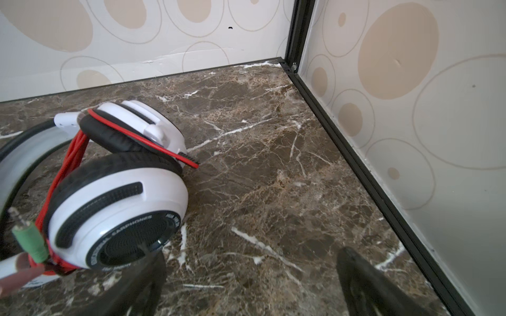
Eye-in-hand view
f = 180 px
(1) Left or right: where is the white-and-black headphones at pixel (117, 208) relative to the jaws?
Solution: left
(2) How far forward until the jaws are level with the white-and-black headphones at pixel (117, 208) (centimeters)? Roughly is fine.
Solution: 3
